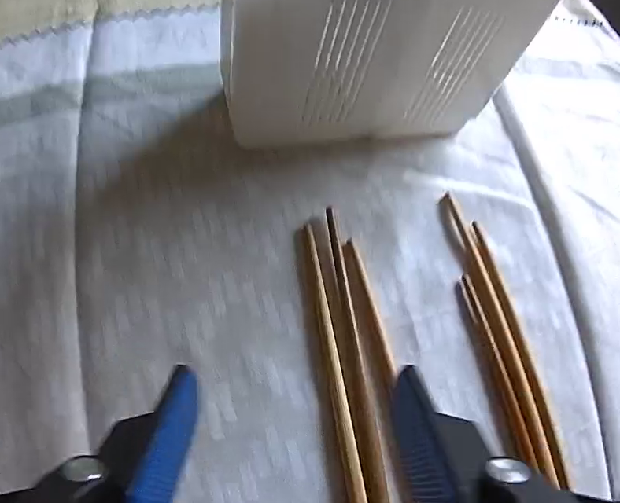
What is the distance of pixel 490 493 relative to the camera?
72mm

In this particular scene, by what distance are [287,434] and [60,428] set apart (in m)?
0.093

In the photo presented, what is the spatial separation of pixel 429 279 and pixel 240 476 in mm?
122

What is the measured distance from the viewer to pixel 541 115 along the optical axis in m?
0.283

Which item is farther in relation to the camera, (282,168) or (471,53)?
(282,168)

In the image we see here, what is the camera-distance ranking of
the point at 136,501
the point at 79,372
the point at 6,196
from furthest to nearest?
the point at 6,196
the point at 79,372
the point at 136,501

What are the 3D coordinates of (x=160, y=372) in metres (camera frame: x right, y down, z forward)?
(-0.060, 0.049, 0.185)

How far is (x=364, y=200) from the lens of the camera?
0.233 meters

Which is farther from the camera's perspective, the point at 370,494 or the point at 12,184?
the point at 12,184

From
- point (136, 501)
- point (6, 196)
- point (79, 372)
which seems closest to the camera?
point (136, 501)

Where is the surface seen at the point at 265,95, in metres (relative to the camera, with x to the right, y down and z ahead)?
(-0.018, -0.065, 0.195)

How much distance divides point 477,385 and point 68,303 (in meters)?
0.184

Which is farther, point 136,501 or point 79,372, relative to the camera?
point 79,372

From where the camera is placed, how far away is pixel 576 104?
0.297 m

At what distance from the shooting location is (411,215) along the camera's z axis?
23.4 centimetres

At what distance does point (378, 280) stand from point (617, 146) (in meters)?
0.221

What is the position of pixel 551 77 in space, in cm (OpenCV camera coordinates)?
(17.4, -12.6, 30.3)

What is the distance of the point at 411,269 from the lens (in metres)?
0.222

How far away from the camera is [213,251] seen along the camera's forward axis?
209 mm

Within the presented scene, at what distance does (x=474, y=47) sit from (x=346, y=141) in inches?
3.29

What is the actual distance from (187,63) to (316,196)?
10.8 cm

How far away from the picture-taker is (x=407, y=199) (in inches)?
9.32

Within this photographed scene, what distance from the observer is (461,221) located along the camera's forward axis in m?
0.234
